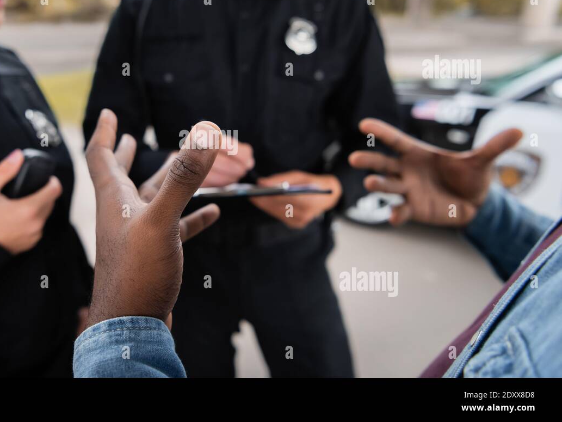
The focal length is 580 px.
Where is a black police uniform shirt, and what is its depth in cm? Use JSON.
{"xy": [245, 69], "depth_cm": 110.9}
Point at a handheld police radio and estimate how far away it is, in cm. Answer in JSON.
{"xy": [31, 174], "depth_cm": 89.5}
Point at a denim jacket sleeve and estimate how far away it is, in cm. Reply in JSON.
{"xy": [127, 350], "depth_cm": 57.6}
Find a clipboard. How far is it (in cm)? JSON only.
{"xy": [258, 190], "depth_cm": 88.4}
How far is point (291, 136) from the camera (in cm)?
114.0
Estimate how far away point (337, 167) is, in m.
1.195
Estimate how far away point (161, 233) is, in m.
0.571
